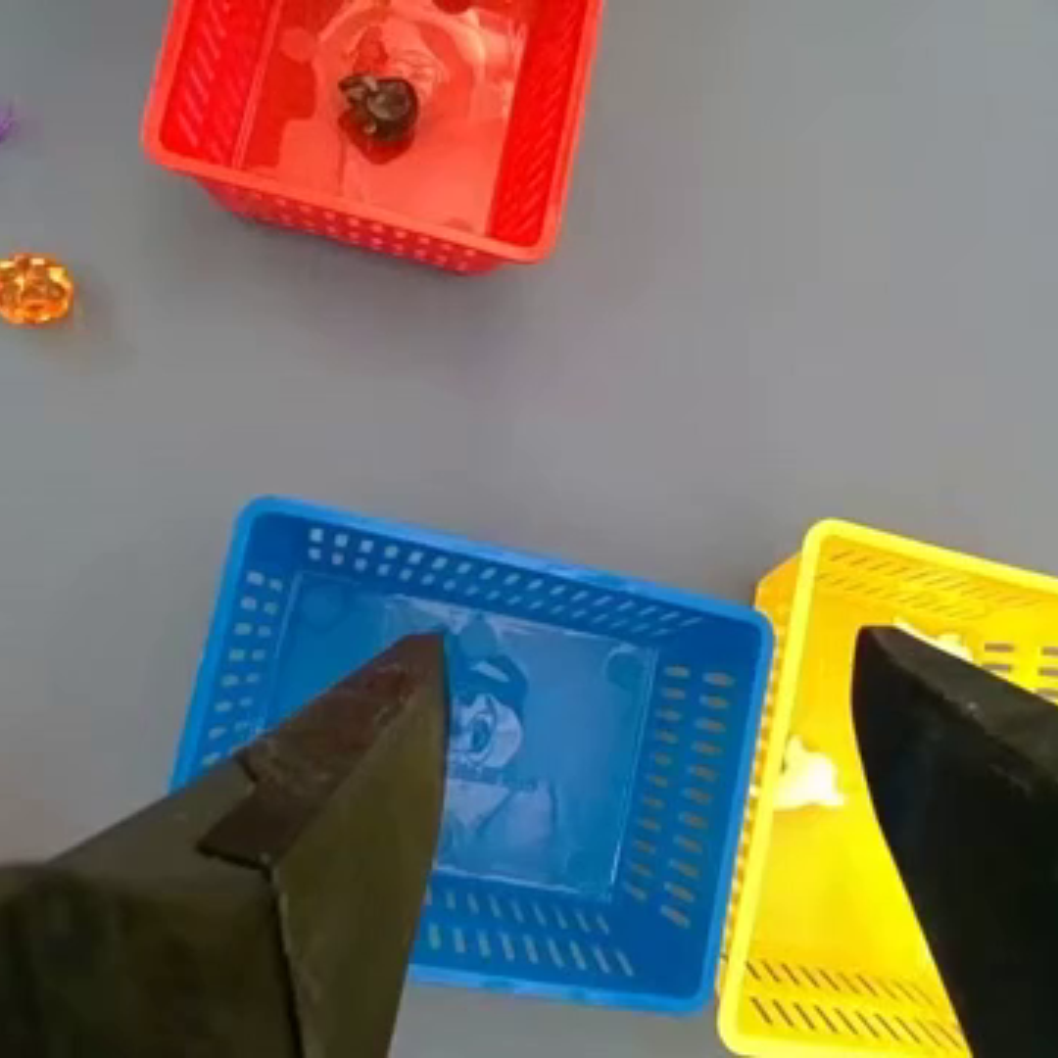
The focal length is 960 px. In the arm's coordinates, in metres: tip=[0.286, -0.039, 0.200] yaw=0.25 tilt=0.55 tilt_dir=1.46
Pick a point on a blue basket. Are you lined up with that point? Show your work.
Blue basket: pixel (474, 747)
Going straight down, the gripper lands at: (452, 677)
Offset right in the picture ~ 0.008 m
Offset up in the picture ~ -0.022 m
Picture right, in the arm's axes = (cos(yaw), sin(yaw)) = (cos(0.25), sin(0.25)) = (0.969, 0.247)
Picture up, in the arm's axes = (-sin(yaw), cos(yaw)) = (-0.247, 0.969)
Move = offset right * picture right + offset up * picture up = 0.008 * (0.969, 0.247) + (-0.022) * (-0.247, 0.969) = (0.013, -0.019) m
New position = tip + move = (0.286, -0.039) + (0.013, -0.019) = (0.299, -0.058) m
Length of the move = sqrt(0.013**2 + (-0.019)**2) = 0.023 m
Lined up (within 0.02 m)? 0.023 >= 0.02, so no
